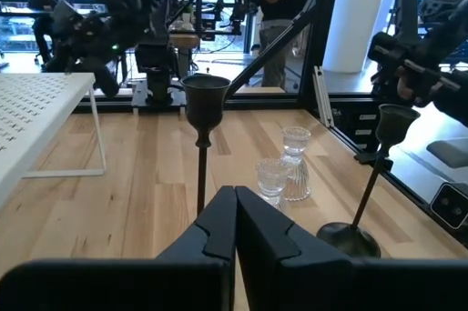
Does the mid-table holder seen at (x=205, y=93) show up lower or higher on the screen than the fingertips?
Higher
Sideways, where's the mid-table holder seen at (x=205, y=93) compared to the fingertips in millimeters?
Left 13 mm
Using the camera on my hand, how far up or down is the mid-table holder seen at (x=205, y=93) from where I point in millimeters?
Up 27 mm
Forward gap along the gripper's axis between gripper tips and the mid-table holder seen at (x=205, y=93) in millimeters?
81 mm
